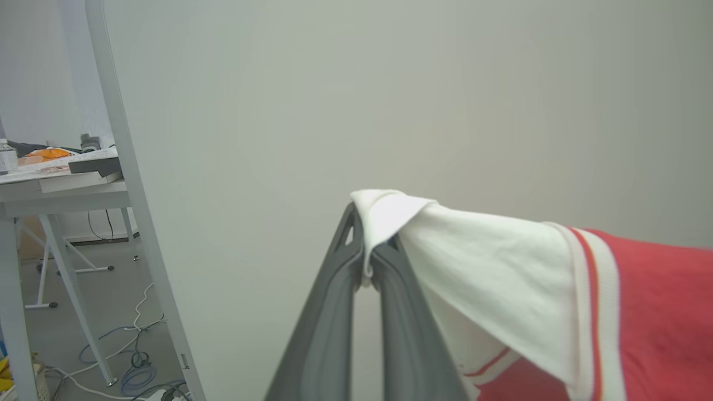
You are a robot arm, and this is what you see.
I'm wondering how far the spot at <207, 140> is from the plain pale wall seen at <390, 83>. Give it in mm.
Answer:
~253 mm.
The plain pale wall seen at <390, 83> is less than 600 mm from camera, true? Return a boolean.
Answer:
True
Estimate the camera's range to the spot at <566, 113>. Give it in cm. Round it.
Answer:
~38 cm.
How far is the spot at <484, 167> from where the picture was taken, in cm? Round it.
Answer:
~39 cm.
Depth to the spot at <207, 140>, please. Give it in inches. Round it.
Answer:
~14 in.
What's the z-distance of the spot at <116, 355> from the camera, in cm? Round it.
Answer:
~94 cm.
